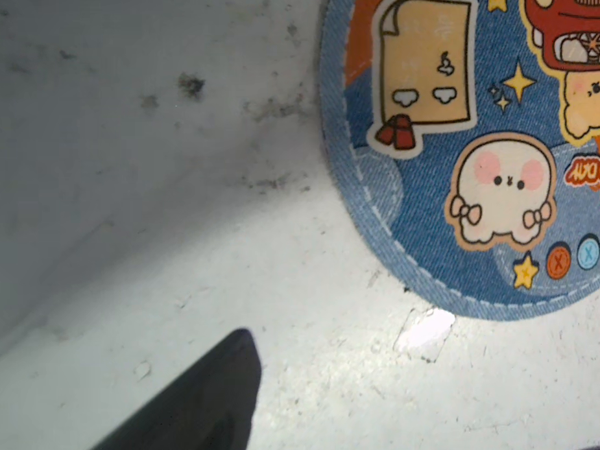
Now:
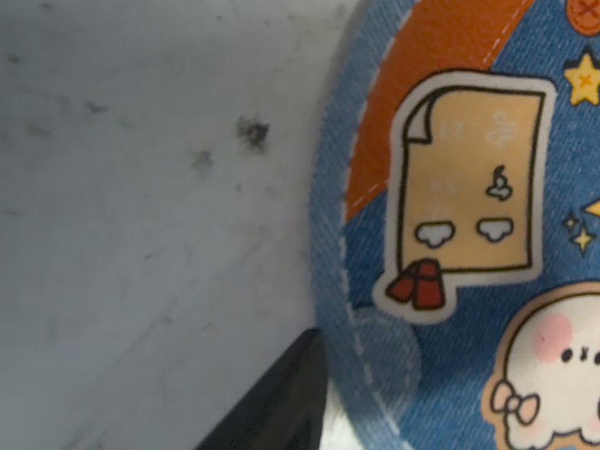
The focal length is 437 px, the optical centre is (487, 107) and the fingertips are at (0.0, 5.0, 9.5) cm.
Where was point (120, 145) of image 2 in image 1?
[85, 85]
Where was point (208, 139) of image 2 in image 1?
[155, 86]
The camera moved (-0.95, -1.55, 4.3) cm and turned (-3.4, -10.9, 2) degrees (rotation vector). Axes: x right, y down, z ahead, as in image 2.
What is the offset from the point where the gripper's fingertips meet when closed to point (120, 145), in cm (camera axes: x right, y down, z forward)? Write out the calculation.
In image 1: (85, 85)
Lens distortion: small
Without the rotation = (85, 85) rotated by (3.4, 10.9, -2) degrees = (215, 74)
Disparity in x = 215 - 120 = 95 px
Pixels from centre = 215 - 487 = -272 px
Depth = (focal length * move right - pixels from centre * move ahead) / disparity = (437 * (-0.95) - (-272) * 4.3) / 95 = (-415.15 - (-1169.6)) / 95 = 754.45 / 95 = 7.9 cm
Right of the camera = (x - centre x) * depth / focal length = (120 - 487) * 7.9 / 437 = -6.6 cm
Down from the camera = (y - centre y) * depth / focal length = (145 - 107) * 7.9 / 437 = 0.7 cm
Offset = (right, down, depth) - fingertips = (-6.6, 0.7, 7.9) - (0.0, 5.0, 9.5) = (-6.6, -4.3, -1.6) cm
Between the fingers? no
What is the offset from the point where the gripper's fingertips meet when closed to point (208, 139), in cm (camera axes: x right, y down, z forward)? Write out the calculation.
In image 1: (155, 86)
Lens distortion: small
Without the rotation = (155, 86) rotated by (3.4, 10.9, -2) degrees = (269, 73)
Disparity in y = 73 - 139 = -66 px
Pixels from centre = 73 - 107 = -34 px
Depth = (focal length * move down - pixels from centre * move ahead) / disparity = (437 * (-1.55) - (-34) * 4.3) / (-66) = (-677.35 - (-146.2)) / (-66) = -531.15 / (-66) = 8.0 cm
Right of the camera = (x - centre x) * depth / focal length = (208 - 487) * 8.0 / 437 = -5.1 cm
Down from the camera = (y - centre y) * depth / focal length = (139 - 107) * 8.0 / 437 = 0.6 cm
Offset = (right, down, depth) - fingertips = (-5.1, 0.6, 8.0) - (0.0, 5.0, 9.5) = (-5.1, -4.4, -1.5) cm
Between the fingers? no
